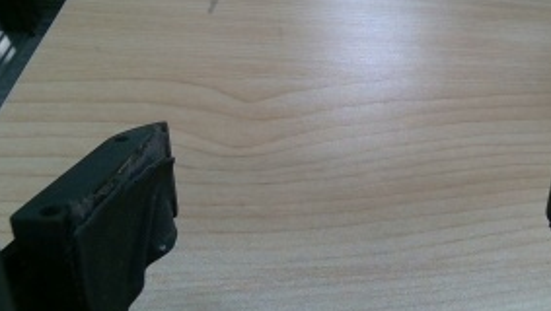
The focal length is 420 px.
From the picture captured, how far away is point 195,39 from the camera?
0.637 feet

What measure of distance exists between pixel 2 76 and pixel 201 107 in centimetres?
108.9

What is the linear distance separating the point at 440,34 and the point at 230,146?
12.9 cm

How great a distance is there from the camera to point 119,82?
0.173 m

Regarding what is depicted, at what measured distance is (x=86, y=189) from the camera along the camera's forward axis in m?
0.067

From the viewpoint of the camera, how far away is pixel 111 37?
0.629 feet

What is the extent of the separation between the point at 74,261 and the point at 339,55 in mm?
153

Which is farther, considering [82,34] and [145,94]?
[82,34]

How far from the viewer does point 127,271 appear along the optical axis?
0.076 meters

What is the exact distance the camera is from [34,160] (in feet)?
0.480

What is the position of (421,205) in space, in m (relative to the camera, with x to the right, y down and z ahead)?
(0.049, 0.017, 0.139)

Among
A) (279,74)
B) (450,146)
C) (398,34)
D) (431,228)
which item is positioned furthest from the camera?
(398,34)

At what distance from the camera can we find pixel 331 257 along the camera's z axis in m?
0.126

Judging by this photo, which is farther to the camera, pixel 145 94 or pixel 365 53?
pixel 365 53

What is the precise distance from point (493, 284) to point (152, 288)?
0.320 ft

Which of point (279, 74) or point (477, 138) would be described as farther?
point (279, 74)

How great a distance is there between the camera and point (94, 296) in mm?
67

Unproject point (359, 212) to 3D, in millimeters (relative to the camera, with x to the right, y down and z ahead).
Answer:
(27, 19, 136)

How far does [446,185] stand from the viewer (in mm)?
144

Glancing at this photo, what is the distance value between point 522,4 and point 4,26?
1.209m

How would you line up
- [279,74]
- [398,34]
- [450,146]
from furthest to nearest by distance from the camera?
[398,34], [279,74], [450,146]

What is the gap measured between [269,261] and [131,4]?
0.151 metres

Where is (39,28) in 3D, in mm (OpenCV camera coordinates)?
(-599, -328, 1131)
